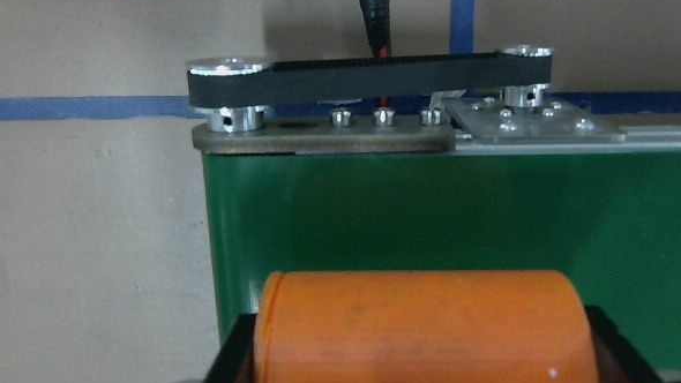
1. Camera distance of the orange cylinder at [421, 333]? Measure in inches. No need to be exact.
5 inches
